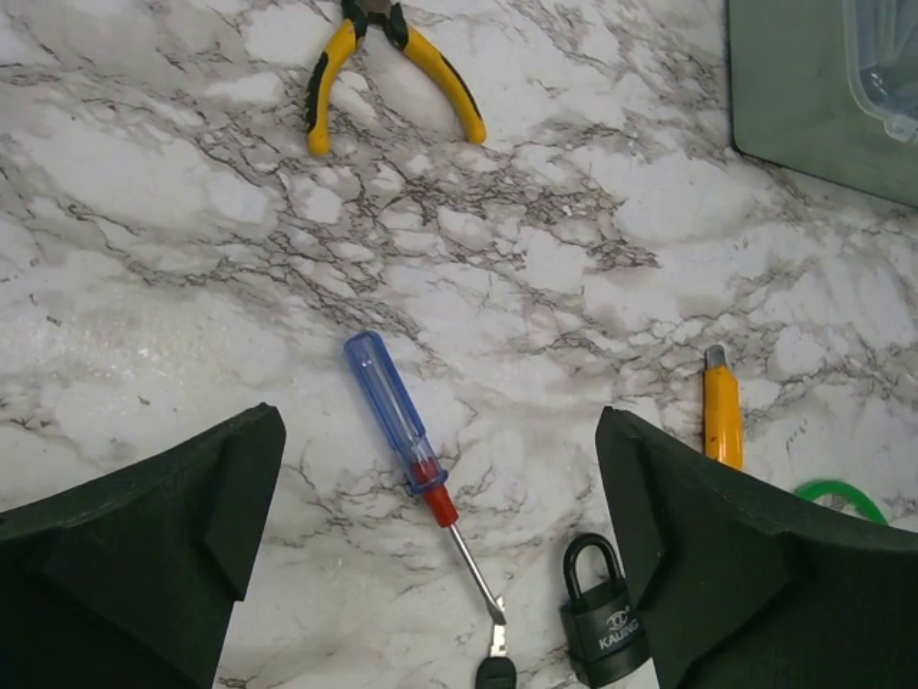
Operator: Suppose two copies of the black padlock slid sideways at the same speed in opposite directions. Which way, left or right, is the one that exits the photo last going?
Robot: left
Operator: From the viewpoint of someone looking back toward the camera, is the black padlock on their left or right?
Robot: left
